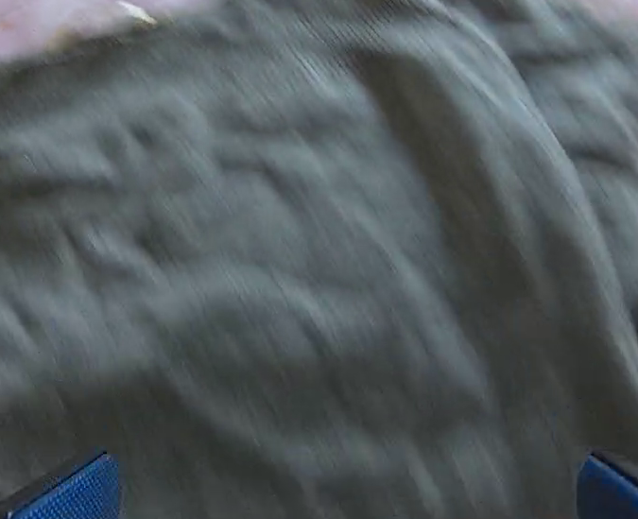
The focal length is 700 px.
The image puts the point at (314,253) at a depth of 232mm.
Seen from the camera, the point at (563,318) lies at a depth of 197mm.
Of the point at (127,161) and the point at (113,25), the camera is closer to the point at (127,161).
